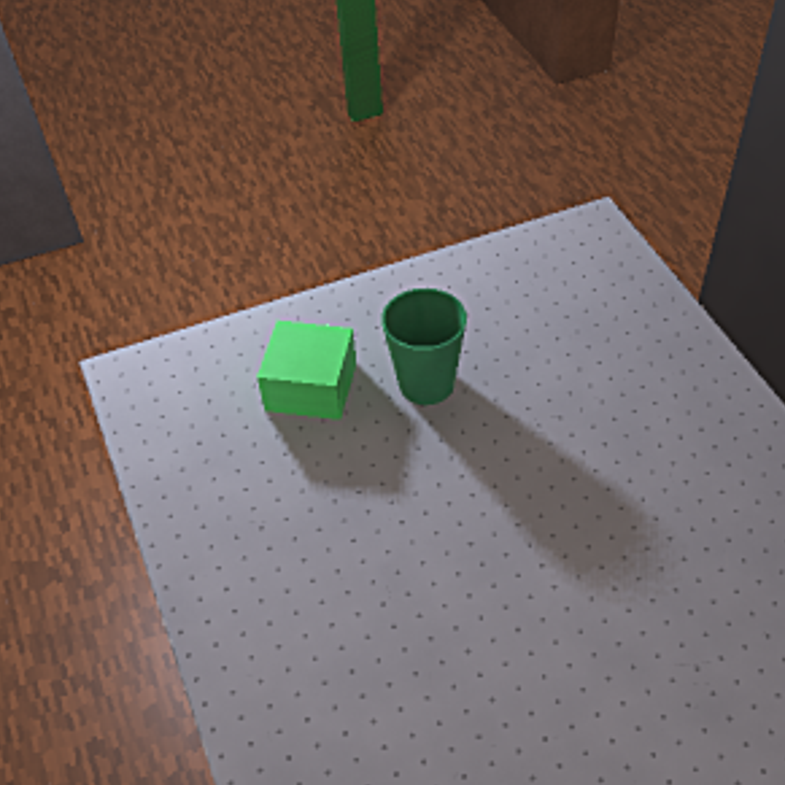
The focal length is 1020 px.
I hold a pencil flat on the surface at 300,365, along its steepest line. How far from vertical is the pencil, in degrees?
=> 90
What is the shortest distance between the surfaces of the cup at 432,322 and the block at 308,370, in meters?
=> 0.04
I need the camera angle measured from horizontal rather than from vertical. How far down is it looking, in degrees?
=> 50
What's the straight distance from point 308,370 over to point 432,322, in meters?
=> 0.13
